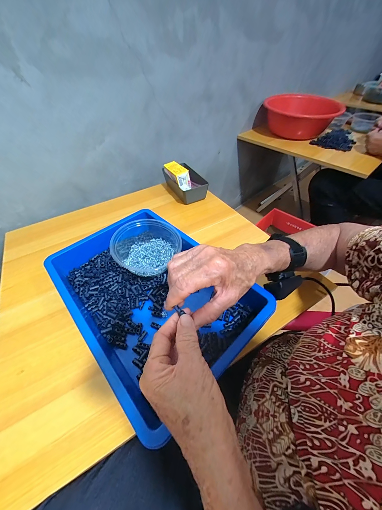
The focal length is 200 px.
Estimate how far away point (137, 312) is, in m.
0.322
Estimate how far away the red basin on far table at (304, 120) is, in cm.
98.1
